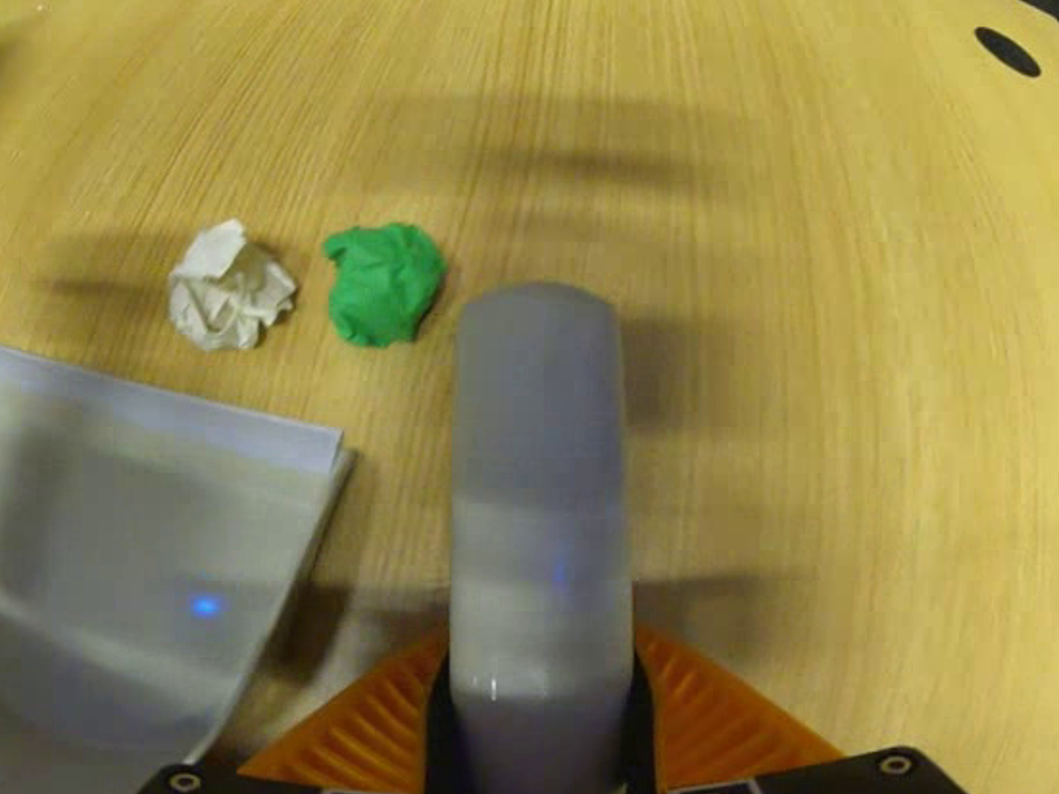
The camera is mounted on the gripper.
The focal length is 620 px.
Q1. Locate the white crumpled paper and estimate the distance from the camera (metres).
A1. (x=229, y=287), 0.167 meters

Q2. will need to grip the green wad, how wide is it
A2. 0.033 meters.

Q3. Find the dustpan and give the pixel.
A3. (x=72, y=562)

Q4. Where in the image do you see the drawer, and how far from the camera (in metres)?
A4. I can't see the drawer here.

